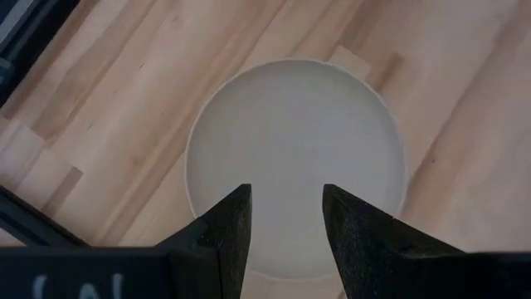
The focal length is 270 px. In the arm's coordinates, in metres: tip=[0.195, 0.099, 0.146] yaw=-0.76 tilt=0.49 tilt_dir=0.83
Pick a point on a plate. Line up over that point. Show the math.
Plate: at (295, 158)
Spot straight below the gripper: (280, 193)
Offset right in the image ~ 0.016 m
Offset up in the image ~ 0.034 m
Image right, in the arm's axes = (cos(yaw), sin(yaw)) = (cos(-0.76), sin(-0.76)) = (0.725, -0.689)
Image up, in the arm's axes = (-sin(yaw), cos(yaw)) = (0.689, 0.725)
Move = offset right * image right + offset up * image up = 0.016 * (0.725, -0.689) + 0.034 * (0.689, 0.725) = (0.035, 0.014) m
Target = tip + move = (0.195, 0.099) + (0.035, 0.014) = (0.230, 0.113) m
Length of the move = sqrt(0.035**2 + 0.014**2) = 0.038 m
Already lined up (within 0.02 m)? 0.038 >= 0.02, so no
